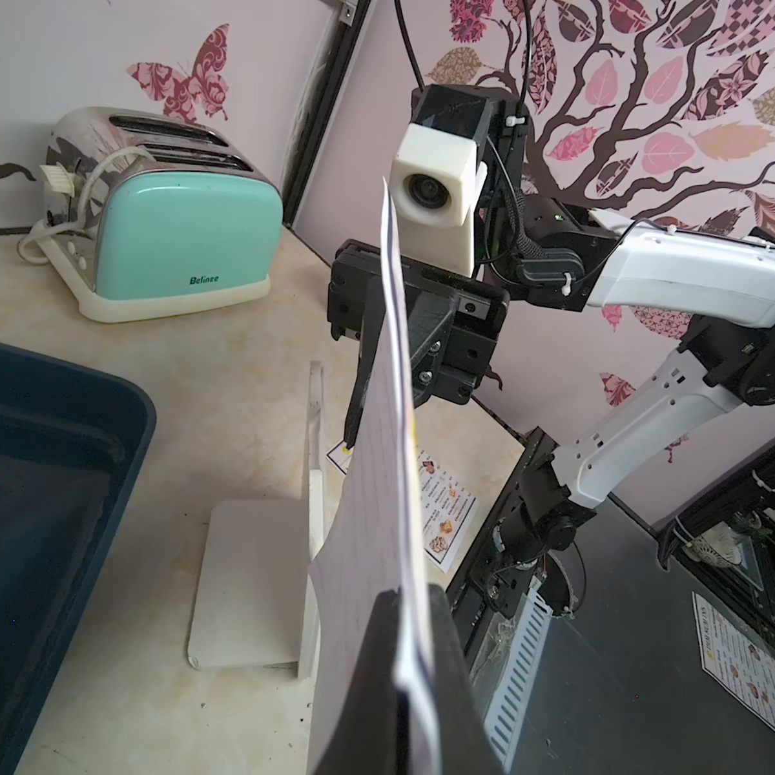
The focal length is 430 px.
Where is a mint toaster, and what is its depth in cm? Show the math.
Position in the image: (166, 246)
Opposite edges: (144, 318), (172, 120)
Size in pixels = sqrt((172 - 144)^2 + (318 - 120)^2) = 200 px
Physical size: about 25.2 cm
Depth = focal length * physical size / size in pixels = 430 * 25.2 / 200 = 54.2 cm
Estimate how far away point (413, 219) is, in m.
0.197
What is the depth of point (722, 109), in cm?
60.9
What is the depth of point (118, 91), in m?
0.624
